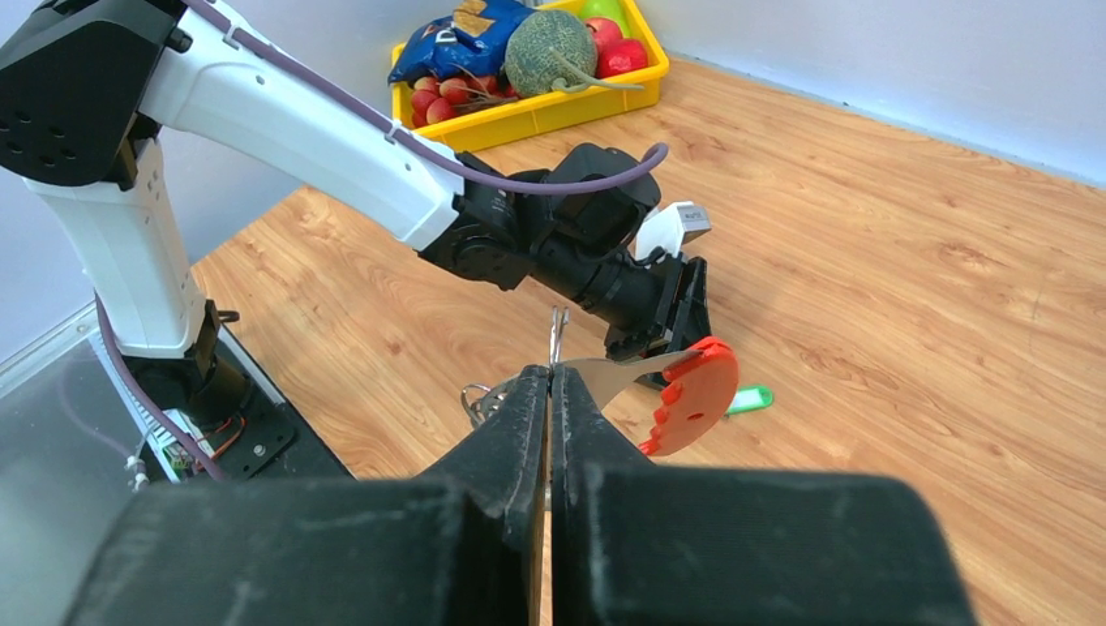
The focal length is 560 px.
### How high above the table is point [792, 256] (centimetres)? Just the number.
0.0

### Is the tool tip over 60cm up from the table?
No

